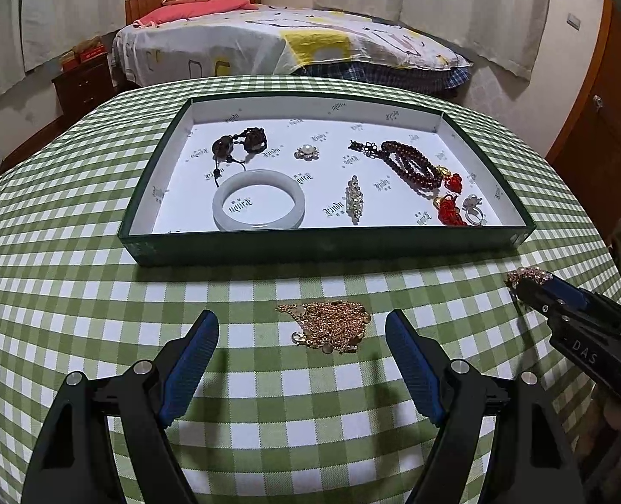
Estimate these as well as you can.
Along the camera's viewing axis, the point at (223, 447) is 10.1 cm out.
The point at (285, 157) sits 23.5 cm from the camera.
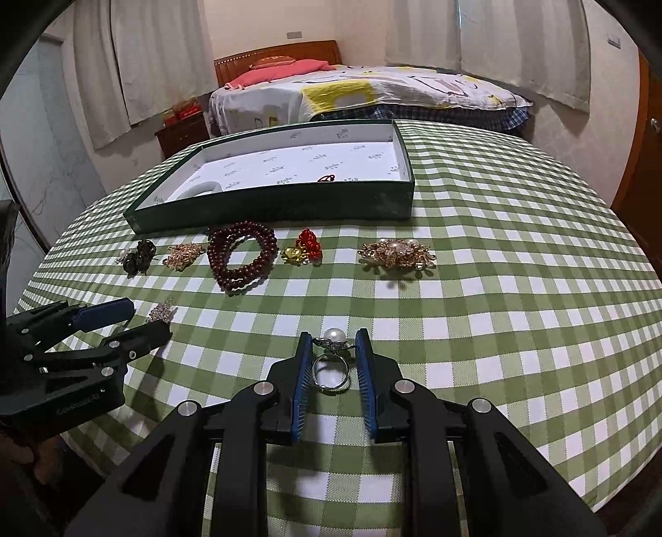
Along the camera's viewing axis, the point at (331, 186) is 18.3 cm out.
The point at (249, 200) sits 20.1 cm from the camera.
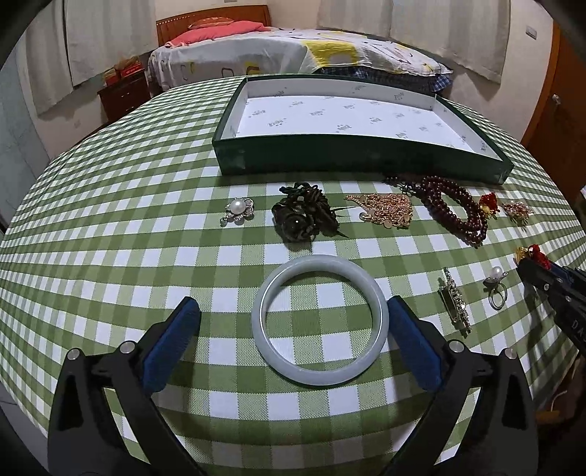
Along the camera's viewing axis, the point at (170, 390) is 8.2 cm out.
The point at (223, 269) sits 12.7 cm from the camera.
